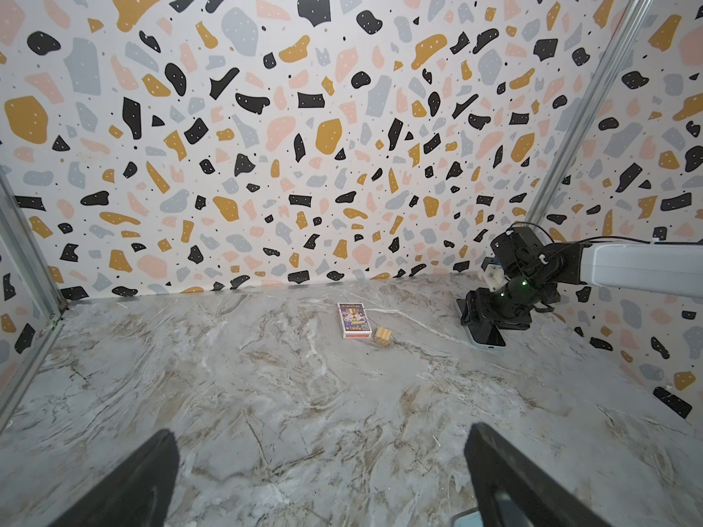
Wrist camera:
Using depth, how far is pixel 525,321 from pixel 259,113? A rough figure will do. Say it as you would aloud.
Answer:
Sixty-four centimetres.
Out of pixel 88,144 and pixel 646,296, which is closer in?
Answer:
Pixel 88,144.
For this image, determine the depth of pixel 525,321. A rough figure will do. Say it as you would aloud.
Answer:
Sixty-two centimetres.
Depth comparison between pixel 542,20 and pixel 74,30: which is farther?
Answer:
Pixel 542,20.
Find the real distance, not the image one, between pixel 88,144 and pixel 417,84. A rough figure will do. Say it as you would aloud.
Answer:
Sixty-two centimetres.
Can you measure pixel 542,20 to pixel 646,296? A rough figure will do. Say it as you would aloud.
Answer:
Fifty-eight centimetres.
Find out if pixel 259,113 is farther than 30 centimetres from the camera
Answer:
Yes.
